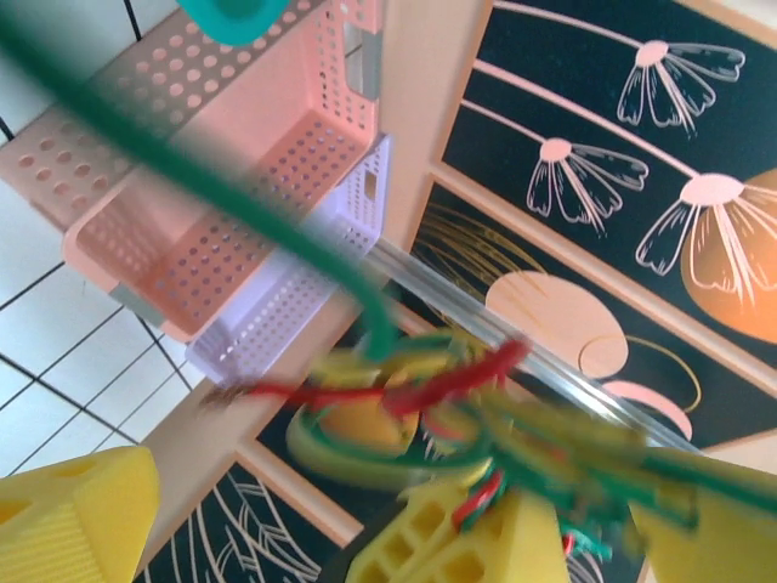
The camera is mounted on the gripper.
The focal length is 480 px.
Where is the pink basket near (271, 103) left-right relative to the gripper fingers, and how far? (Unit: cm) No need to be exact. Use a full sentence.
The side offset from the fingertips to the pink basket near (271, 103) works out to 12 centimetres to the left.
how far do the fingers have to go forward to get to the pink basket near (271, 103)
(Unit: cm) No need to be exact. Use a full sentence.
The axial distance from the jaws to the pink basket near (271, 103) is 43 centimetres.
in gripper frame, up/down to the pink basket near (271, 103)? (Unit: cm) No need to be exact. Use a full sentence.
From the hand camera's perspective, the pink basket near (271, 103) is offset from the gripper centerline by 3 centimetres up.
